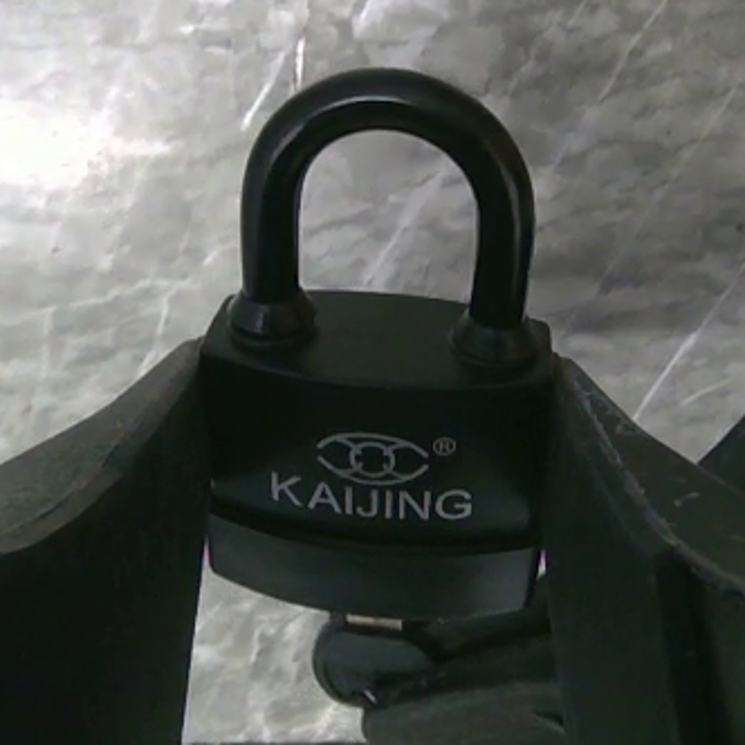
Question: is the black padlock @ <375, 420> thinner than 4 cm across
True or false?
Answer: False

